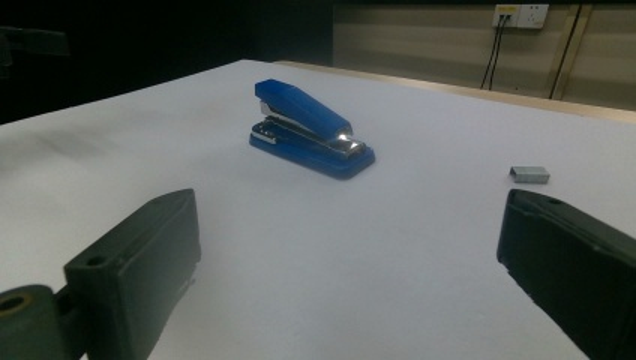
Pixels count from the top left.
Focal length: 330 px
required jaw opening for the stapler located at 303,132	5.7 cm
